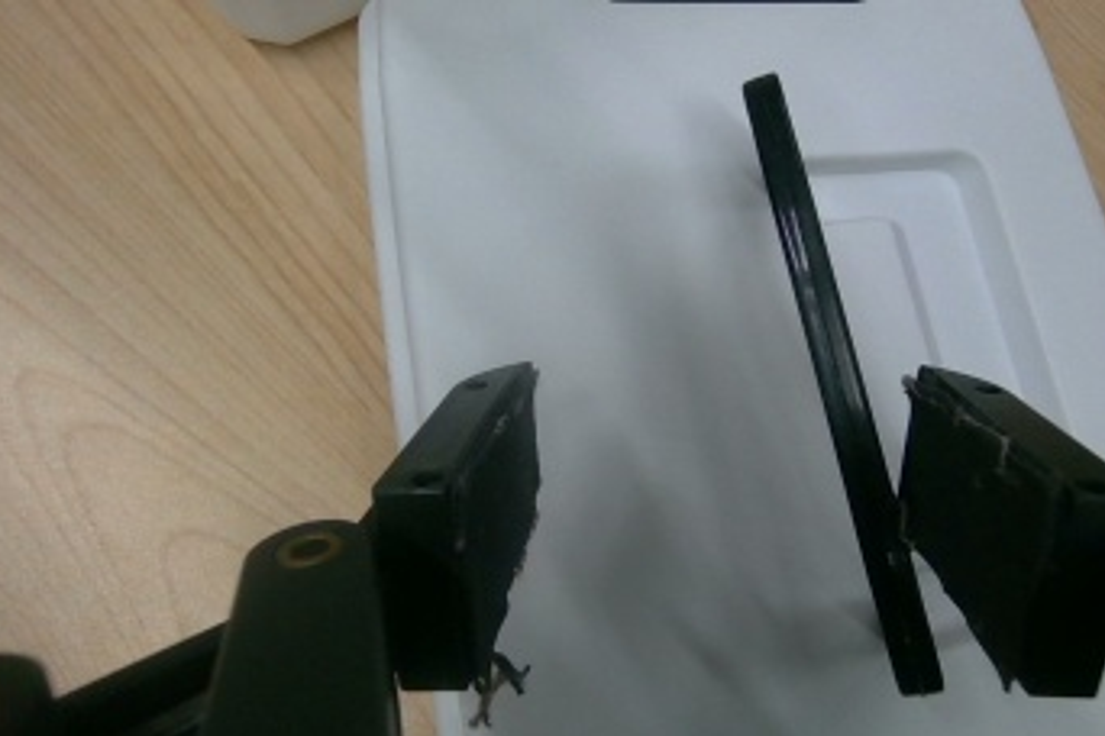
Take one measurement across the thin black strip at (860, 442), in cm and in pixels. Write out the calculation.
Physical size ≈ 11.6 cm
Edges: (765, 75), (925, 691)
Size in pixels = √((925 − 765)² + (691 − 75)²) = 636 px
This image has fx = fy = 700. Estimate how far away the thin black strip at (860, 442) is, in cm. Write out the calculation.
Distance = focal length × physical size ÷ size in pixels = 700 × 11.6 ÷ 636 = 12.8 cm
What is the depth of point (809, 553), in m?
0.145
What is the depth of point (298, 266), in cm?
15.9
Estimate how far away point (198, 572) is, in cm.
13.9
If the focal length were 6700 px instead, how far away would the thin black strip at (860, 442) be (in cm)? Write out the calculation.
Distance = focal length × physical size ÷ size in pixels = 6700 × 11.6 ÷ 636 = 122.2 cm
